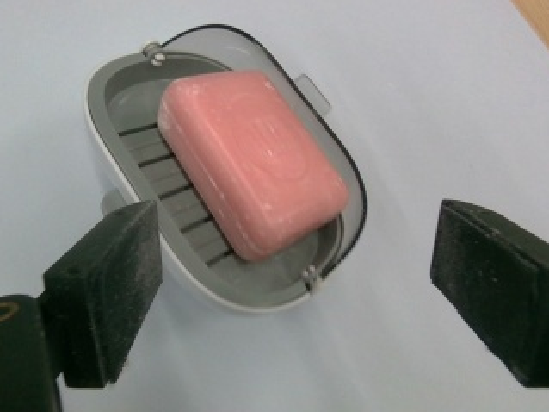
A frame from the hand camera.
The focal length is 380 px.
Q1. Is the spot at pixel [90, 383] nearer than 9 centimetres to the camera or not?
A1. Yes

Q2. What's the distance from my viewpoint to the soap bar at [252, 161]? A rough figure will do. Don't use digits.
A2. Fourteen centimetres

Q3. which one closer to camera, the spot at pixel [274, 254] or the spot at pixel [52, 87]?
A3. The spot at pixel [274, 254]

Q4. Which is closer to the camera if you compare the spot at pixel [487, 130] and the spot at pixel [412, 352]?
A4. The spot at pixel [412, 352]

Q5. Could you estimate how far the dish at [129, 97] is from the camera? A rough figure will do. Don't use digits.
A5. Seventeen centimetres

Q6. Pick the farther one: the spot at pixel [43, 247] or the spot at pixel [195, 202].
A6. The spot at pixel [43, 247]

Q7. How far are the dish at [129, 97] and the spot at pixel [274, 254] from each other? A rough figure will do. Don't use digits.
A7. Nine centimetres

